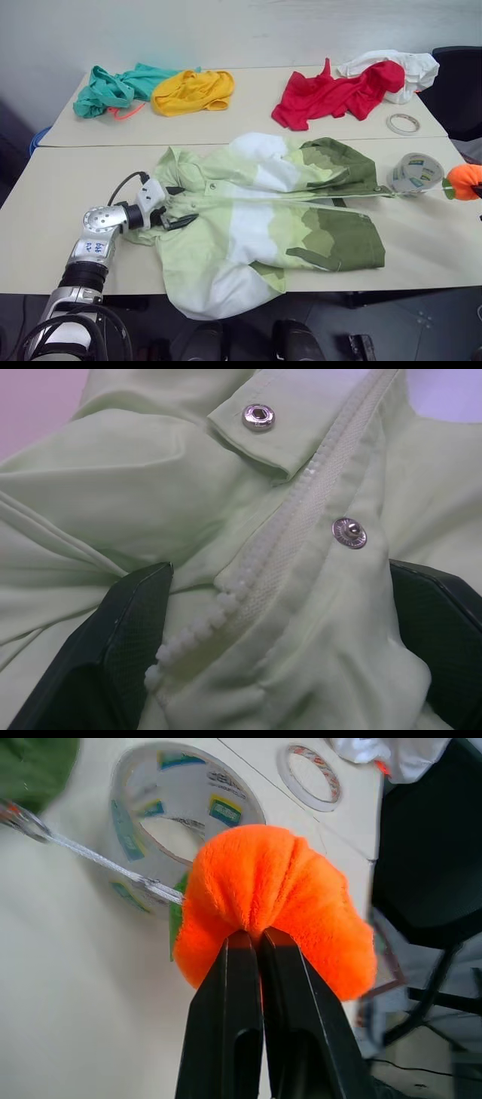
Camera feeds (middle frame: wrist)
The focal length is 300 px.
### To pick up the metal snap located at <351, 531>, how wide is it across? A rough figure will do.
1 centimetre

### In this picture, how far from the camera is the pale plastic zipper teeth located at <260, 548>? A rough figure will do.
8 centimetres

